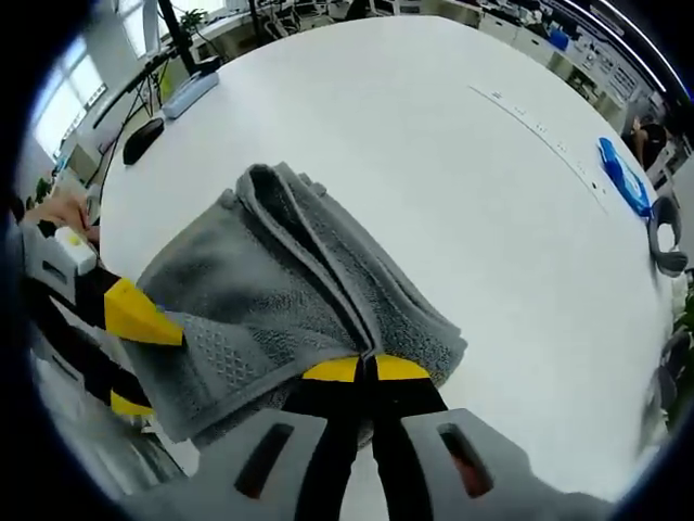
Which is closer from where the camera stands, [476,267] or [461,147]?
[476,267]

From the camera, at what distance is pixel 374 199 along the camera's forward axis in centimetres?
17.2

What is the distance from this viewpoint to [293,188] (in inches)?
5.78

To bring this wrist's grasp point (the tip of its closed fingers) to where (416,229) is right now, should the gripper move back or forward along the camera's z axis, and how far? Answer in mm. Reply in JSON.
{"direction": "forward", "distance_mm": 35}

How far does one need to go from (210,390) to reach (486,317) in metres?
0.186

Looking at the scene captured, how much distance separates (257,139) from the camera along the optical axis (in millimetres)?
203

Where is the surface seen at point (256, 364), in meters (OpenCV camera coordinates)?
(-0.055, 0.060, 0.105)

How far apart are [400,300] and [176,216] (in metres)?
0.222

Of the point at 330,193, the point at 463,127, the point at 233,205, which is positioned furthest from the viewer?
the point at 463,127

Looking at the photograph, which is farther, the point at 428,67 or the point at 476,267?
the point at 428,67

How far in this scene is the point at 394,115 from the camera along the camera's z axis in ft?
0.687

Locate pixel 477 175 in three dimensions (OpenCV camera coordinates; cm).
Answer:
(10.9, -7.2, 18.1)

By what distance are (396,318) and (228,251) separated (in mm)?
111

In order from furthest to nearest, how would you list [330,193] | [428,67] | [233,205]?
[428,67] → [330,193] → [233,205]

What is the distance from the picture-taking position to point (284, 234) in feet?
0.441

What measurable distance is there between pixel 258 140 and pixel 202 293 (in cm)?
16.5

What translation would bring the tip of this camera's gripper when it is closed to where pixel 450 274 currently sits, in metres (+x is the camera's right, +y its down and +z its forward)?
(0.053, -0.041, 0.023)

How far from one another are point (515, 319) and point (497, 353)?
0.030 meters

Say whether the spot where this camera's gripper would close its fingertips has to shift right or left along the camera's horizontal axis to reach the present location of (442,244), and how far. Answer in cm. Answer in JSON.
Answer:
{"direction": "right", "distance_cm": 5.0}

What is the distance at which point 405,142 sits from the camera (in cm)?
19.4

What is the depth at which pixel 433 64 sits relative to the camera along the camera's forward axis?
26.8cm

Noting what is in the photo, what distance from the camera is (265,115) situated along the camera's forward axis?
21.8 centimetres

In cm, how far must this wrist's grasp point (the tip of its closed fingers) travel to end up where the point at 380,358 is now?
2.9

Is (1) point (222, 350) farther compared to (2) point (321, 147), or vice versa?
(2) point (321, 147)

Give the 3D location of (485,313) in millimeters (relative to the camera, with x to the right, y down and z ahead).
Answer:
(89, 42, 140)

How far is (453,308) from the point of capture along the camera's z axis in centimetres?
14.2

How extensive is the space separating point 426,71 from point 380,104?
14.2cm
